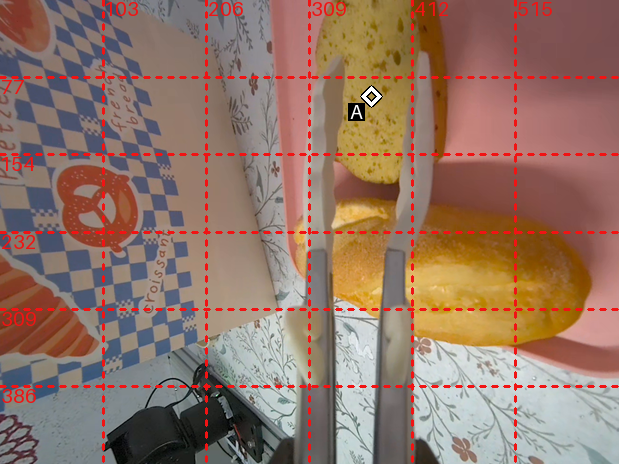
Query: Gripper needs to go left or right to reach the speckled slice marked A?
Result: Right
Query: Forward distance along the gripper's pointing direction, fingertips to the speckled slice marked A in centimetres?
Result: About 15.4 centimeters
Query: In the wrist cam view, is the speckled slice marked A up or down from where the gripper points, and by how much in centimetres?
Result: Up 9.1 centimeters
